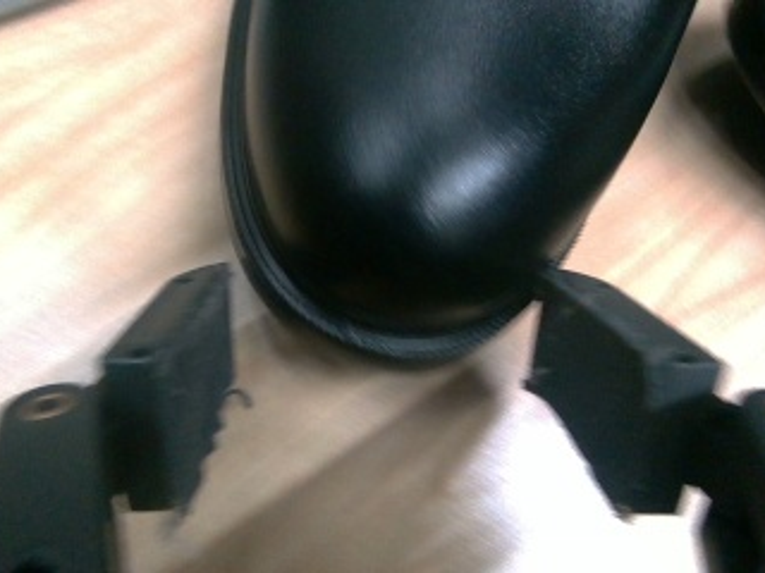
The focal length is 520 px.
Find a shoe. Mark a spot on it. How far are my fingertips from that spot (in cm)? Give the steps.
Where the fingertips would meet: at (381, 321), depth ≈ 11.4 cm
Shoe: at (433, 118), depth ≈ 7.8 cm
Forward = object depth − fingertip depth = 7.8 − 11.4 = -3.6 cm
Right of the fingertips ≈ 0.5 cm
Down from the fingertips ≈ -3.3 cm
Straight-line distance = √(forward² + right² + down²) = √((-3.6)² + 0.5² + (-3.3)²) = 4.9 cm
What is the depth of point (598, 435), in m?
0.076
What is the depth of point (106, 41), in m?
0.137
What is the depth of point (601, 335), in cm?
7.4
